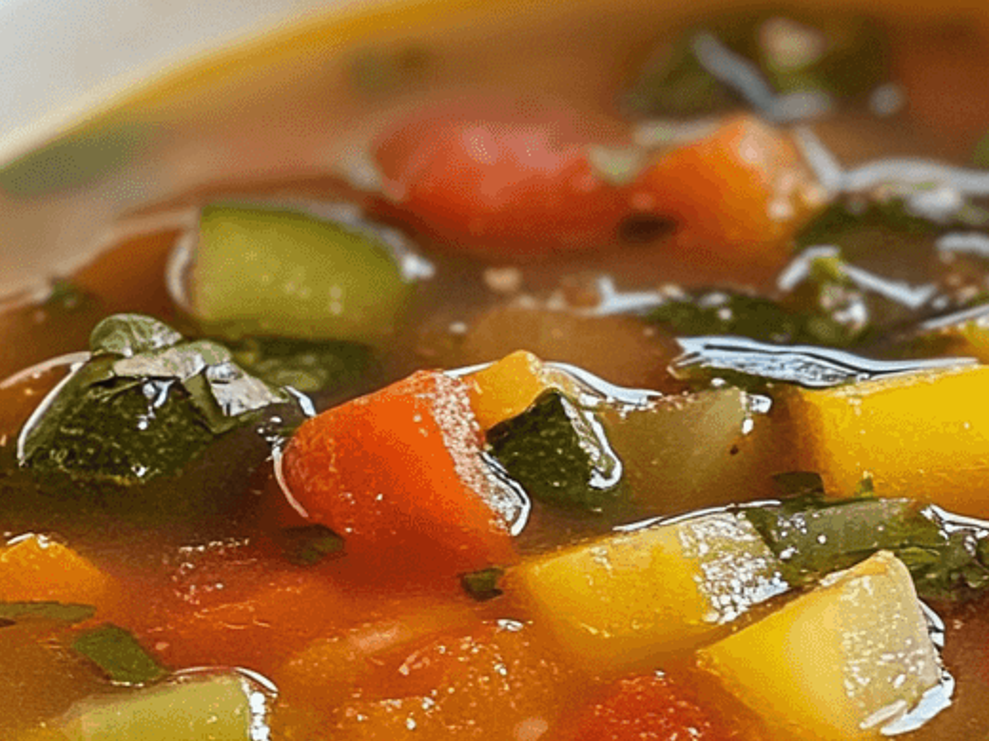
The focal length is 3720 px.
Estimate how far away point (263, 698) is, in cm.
26.9
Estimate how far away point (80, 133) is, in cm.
34.2
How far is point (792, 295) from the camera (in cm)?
31.7
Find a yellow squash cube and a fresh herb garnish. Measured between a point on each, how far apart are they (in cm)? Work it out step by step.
Yellow squash cube: at (647, 589), depth ~ 27.2 cm
Fresh herb garnish: at (143, 407), depth ~ 29.2 cm
Gap in the image plane ~ 4.2 cm
Depth gap = 29.2 - 27.2 = 2.0 cm
Straight-line distance = sqrt(gap in the image plane**2 + depth gap**2) = sqrt(4.2**2 + 2.0**2) = 4.7 cm
